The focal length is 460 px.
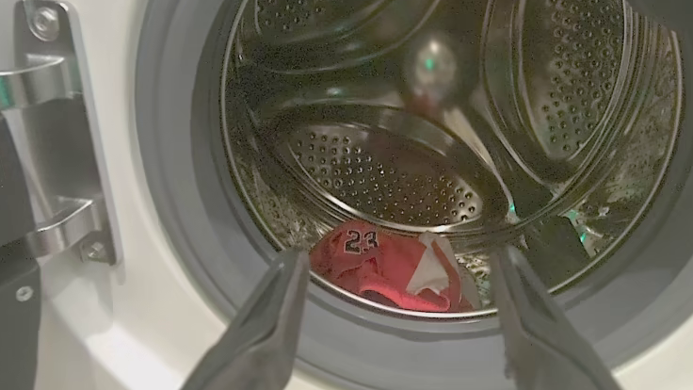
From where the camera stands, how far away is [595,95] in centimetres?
51.1

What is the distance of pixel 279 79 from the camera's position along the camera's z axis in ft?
1.81

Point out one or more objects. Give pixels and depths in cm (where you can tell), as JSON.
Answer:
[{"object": "grey ring", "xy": [175, 162]}, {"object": "clothes", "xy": [387, 268], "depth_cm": 44.4}, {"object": "door hinge", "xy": [58, 134], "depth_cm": 24.3}]

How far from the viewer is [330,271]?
0.44 metres

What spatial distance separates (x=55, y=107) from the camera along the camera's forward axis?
237mm

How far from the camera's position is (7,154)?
217 mm

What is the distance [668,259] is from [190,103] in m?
0.28

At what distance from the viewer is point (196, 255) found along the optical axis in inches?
11.00

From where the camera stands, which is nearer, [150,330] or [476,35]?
[150,330]

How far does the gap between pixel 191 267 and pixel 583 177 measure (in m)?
0.47

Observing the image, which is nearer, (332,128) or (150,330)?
(150,330)

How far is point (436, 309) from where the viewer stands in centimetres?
39.6

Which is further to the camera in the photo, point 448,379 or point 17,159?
point 448,379

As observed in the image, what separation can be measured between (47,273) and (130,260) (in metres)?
0.04

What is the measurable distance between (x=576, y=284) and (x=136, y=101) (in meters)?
0.29

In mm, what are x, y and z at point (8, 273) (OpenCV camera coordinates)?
(-157, 37, 234)

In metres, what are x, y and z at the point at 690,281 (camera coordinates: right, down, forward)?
(0.195, 0.049, 0.237)

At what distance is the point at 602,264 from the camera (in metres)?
0.30
